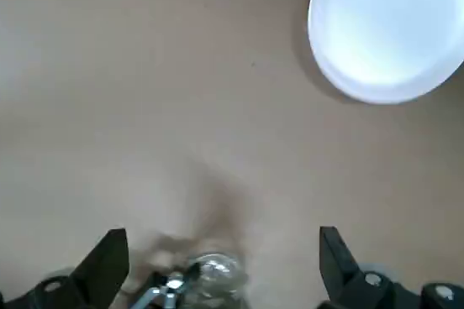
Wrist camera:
Q: Which side of the fingers is the jar @ <213, 276> on, and how far over?
A: 3.5 cm left.
Q: how far in front of the tool tip is the jar @ <213, 276>, along the approach
A: Approx. 27.5 cm.
Q: My hand camera: how far up or down to the jar @ <213, 276> from my aim?
A: 20.3 cm down.
